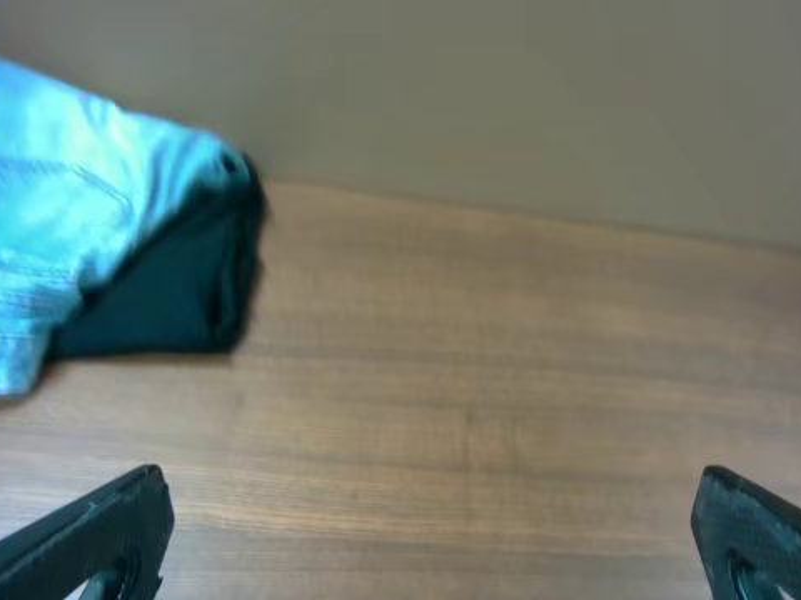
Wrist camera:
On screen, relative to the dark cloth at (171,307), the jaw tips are lower.
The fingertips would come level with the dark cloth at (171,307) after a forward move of 278 mm.
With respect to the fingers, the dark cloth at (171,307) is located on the left.
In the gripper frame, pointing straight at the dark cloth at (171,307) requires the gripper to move down.
